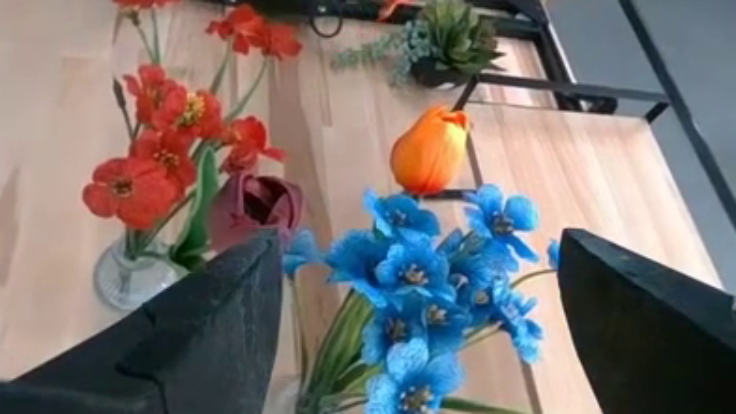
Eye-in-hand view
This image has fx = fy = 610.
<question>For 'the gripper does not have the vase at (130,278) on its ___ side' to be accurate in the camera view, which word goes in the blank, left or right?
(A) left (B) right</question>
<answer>B</answer>
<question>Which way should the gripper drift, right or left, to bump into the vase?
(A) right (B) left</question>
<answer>B</answer>
